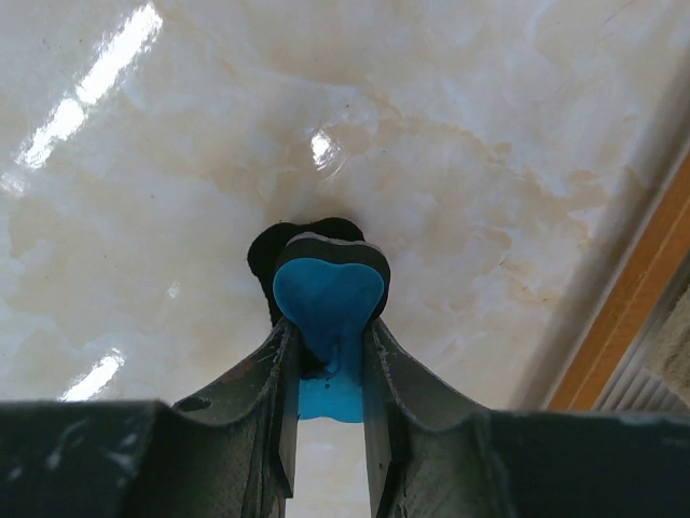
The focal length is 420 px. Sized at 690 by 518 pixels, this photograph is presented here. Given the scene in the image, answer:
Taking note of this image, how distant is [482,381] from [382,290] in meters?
0.110

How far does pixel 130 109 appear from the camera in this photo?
11.8cm

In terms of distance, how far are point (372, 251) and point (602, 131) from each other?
0.103 m

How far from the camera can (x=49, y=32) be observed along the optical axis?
0.106 meters

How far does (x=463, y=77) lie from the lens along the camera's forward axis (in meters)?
0.135

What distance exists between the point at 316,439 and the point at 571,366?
0.392 feet

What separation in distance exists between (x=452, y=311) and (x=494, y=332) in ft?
0.088

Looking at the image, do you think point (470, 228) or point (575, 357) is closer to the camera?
point (470, 228)

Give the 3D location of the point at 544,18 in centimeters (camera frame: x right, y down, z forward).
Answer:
(6.3, -7.7, 13.2)

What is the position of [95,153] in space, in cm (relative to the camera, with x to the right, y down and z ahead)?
(-7.2, -3.1, 12.1)

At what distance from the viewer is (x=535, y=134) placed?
0.150 metres

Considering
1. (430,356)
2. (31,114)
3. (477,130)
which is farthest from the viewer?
(430,356)

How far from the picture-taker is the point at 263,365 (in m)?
0.099

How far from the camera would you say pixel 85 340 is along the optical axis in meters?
0.146

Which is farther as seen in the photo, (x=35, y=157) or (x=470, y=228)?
(x=470, y=228)

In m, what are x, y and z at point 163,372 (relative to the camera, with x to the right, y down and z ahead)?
(-0.069, 0.042, 0.159)

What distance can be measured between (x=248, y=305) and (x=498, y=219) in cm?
10.0

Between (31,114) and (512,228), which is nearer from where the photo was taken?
(31,114)

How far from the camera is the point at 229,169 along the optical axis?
0.131 meters

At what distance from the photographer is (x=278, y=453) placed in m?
0.086

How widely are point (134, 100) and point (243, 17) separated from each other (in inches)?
1.49

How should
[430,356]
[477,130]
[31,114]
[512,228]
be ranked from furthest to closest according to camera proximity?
[430,356], [512,228], [477,130], [31,114]

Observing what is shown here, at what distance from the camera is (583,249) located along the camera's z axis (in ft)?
0.588
